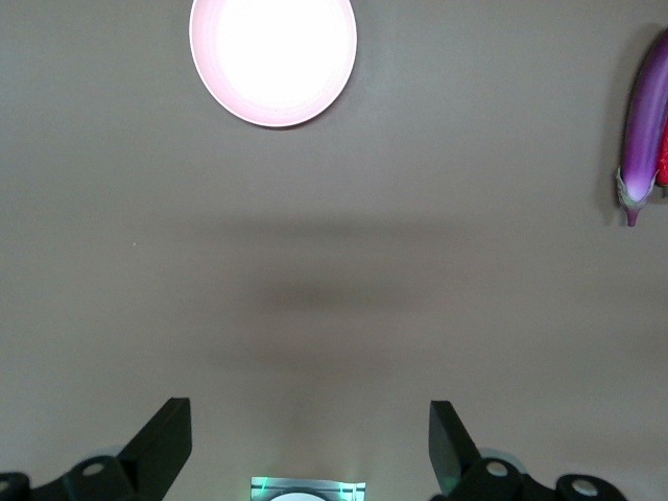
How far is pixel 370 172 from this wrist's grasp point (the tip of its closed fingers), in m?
0.416

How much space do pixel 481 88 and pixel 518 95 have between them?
48 millimetres

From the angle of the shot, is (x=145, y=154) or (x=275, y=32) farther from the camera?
(x=145, y=154)

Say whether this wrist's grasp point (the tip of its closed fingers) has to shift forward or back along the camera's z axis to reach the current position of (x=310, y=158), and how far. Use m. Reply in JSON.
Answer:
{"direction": "forward", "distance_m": 0.370}

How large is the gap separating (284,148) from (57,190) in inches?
12.47

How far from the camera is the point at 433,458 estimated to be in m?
0.144

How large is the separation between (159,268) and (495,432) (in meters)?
0.590

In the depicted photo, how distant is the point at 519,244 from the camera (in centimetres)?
56.8

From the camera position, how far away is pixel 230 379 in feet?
2.079

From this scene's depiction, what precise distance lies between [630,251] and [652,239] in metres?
0.032

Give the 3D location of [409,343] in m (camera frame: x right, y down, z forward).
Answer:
(0.110, 0.135, 0.614)

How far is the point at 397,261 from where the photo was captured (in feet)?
1.889

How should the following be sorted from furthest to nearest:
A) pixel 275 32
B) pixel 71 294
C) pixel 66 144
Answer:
pixel 71 294 → pixel 66 144 → pixel 275 32

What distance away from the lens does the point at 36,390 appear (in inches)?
25.25

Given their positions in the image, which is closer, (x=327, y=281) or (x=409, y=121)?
(x=409, y=121)

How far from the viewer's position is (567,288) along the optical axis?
23.10 inches

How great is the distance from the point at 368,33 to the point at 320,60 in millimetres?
66

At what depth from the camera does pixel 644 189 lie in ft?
1.686

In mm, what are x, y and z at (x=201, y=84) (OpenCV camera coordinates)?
(-171, -216, 507)

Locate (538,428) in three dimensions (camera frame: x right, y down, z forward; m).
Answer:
(0.330, 0.285, 0.659)

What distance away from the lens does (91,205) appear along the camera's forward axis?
0.553 meters

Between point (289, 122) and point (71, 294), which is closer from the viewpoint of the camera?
point (289, 122)

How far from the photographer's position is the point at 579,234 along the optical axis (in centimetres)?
56.3

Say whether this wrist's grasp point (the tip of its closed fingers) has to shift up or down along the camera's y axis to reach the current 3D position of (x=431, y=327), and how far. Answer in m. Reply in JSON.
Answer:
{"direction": "down", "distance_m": 0.046}

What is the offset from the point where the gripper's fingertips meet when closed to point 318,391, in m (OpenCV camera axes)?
(-0.019, 0.154, 0.475)

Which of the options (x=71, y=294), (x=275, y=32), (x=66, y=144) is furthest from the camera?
(x=71, y=294)

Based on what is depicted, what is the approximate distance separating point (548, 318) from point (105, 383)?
69.3 cm
